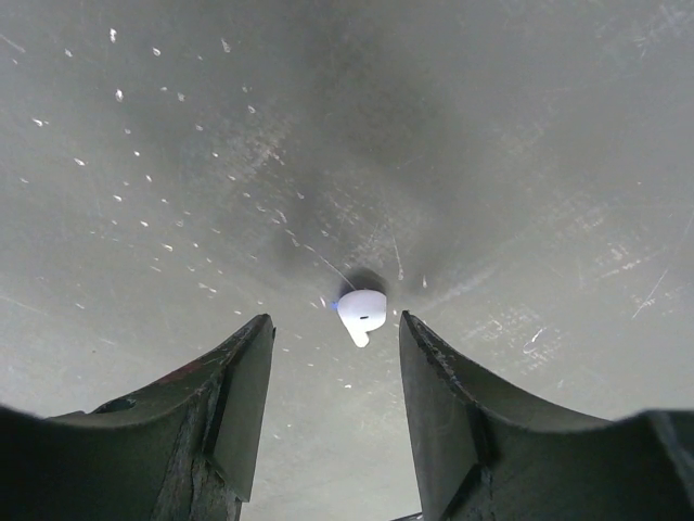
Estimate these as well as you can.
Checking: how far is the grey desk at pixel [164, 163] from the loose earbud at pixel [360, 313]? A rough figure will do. Approximately 0.08m
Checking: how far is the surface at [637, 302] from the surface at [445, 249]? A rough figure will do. Approximately 0.07m
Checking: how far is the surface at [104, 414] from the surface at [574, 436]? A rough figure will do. Approximately 0.07m
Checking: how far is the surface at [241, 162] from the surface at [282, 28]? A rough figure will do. Approximately 0.04m
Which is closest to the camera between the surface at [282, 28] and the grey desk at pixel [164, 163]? The surface at [282, 28]
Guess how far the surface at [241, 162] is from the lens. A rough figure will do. Approximately 0.13m
